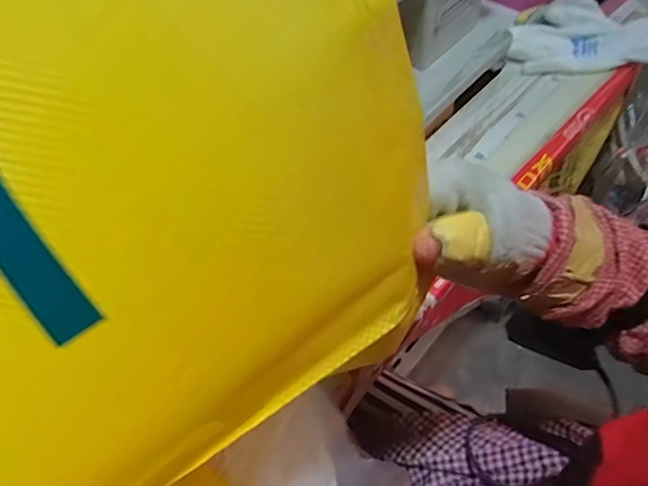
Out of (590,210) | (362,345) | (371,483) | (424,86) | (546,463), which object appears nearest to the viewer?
(362,345)

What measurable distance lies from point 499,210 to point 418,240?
53 mm

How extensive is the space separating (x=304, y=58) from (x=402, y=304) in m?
0.256

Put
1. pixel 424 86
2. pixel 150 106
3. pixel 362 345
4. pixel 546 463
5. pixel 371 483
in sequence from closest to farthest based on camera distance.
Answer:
pixel 362 345 → pixel 371 483 → pixel 546 463 → pixel 150 106 → pixel 424 86

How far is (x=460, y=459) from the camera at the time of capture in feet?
1.671

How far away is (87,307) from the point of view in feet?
0.550

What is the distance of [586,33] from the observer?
0.710m

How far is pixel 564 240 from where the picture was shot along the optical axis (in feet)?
0.941

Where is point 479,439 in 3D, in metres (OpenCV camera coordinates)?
(0.166, 0.210, 0.519)

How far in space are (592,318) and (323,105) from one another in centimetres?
27.0

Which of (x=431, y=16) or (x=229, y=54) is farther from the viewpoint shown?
(x=431, y=16)

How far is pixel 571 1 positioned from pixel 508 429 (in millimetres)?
609

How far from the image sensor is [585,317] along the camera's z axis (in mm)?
321

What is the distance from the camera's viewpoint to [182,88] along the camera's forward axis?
488mm

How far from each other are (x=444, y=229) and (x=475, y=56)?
535 millimetres

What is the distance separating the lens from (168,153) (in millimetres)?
518

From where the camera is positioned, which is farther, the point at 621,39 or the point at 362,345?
the point at 621,39

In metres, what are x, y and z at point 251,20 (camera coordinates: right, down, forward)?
(-0.062, -0.191, 0.417)

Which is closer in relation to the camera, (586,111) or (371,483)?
(371,483)

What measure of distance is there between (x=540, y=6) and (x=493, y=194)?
0.666 metres

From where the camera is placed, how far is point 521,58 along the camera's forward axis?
28.03 inches

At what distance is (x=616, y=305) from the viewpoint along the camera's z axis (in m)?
0.319

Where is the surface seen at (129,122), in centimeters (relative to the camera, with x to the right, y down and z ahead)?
(-20.3, -12.6, 51.0)
